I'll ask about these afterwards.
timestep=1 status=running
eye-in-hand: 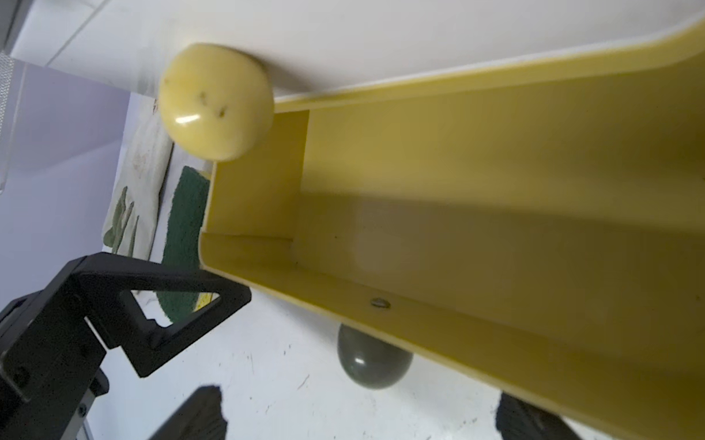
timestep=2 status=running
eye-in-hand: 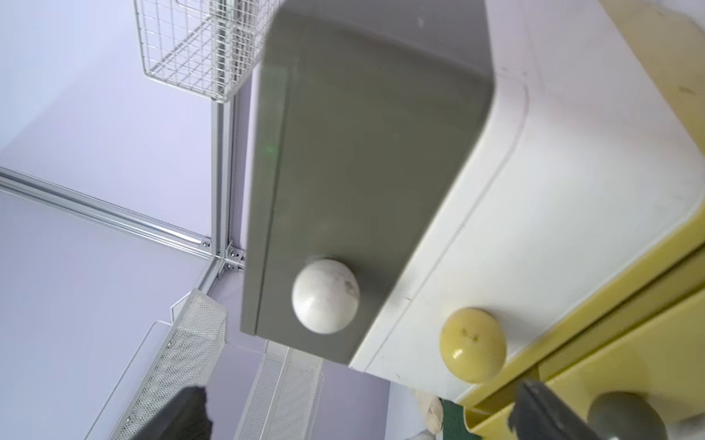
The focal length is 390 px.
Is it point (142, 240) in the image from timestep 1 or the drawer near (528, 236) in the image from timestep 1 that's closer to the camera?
The drawer near (528, 236) in the image from timestep 1 is the nearer one.

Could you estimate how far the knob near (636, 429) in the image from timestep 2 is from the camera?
It's roughly 16.2 cm from the lens.

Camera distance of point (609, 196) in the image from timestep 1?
12.1 cm, roughly.

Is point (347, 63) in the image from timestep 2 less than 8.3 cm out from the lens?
no

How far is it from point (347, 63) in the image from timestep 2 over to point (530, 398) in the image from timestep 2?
My estimate is 9.1 cm.

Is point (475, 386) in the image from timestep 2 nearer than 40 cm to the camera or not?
yes

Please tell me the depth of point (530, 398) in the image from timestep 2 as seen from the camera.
Estimated at 9.2 cm.

